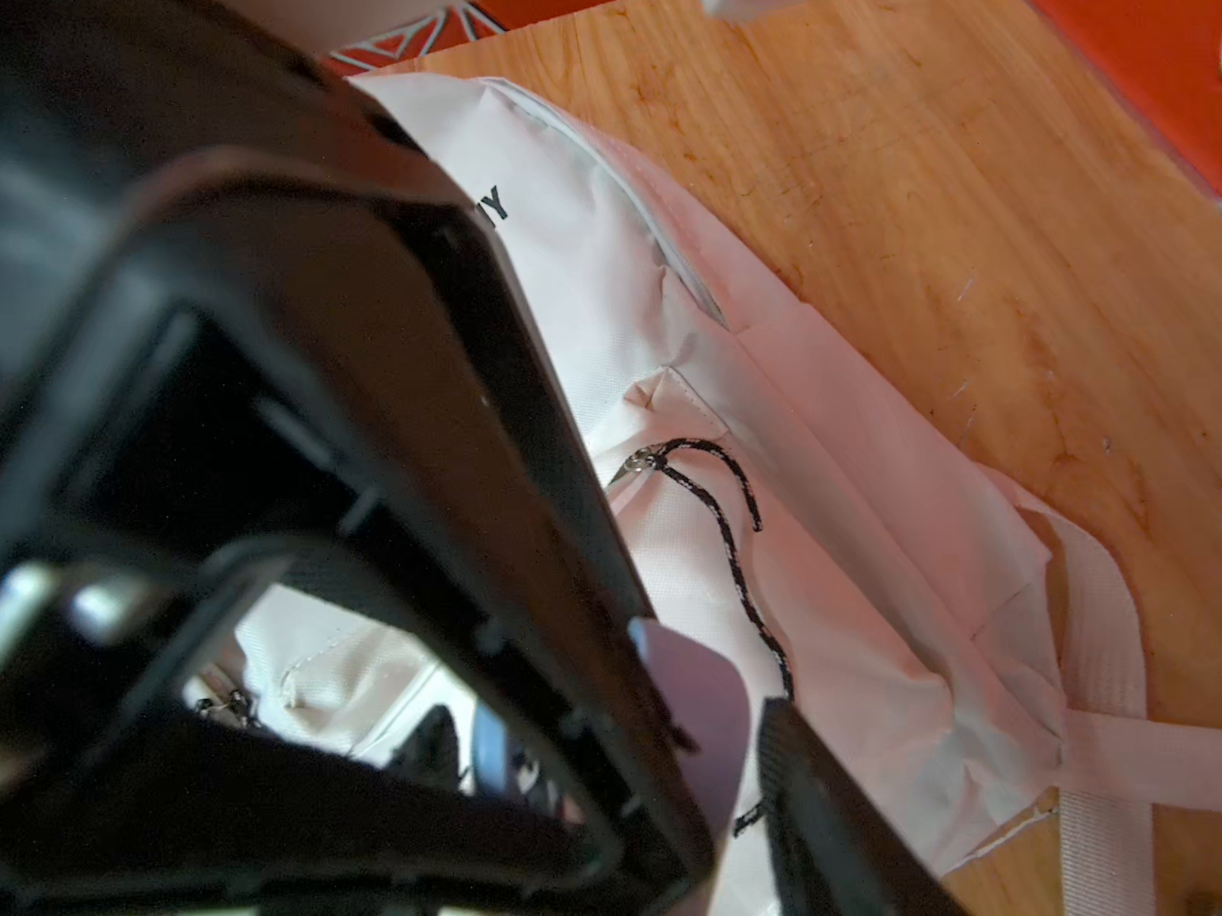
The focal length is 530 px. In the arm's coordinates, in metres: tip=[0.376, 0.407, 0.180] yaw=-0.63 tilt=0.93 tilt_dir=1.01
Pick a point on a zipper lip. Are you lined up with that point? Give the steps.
Zipper lip: pixel (519, 96)
Going straight down, the gripper lands at: (638, 713)
Error right in the picture ≈ -0.049 m
Error up in the picture ≈ 0.269 m
Picture right, in the arm's axes = (cos(yaw), sin(yaw)) = (cos(-0.63), sin(-0.63)) = (0.808, -0.589)
Picture up, in the arm's axes = (-sin(yaw), cos(yaw)) = (0.589, 0.808)
Move = error right · picture right + error up · picture up = -0.049 · (0.808, -0.589) + 0.269 · (0.589, 0.808) = (0.119, 0.246) m
New position = tip + move = (0.376, 0.407) + (0.119, 0.246) = (0.495, 0.653) m
Distance to move = √(0.119² + 0.246²) = 0.273 m
Lined up (within 0.02 m)? 0.273 ≥ 0.02, so no
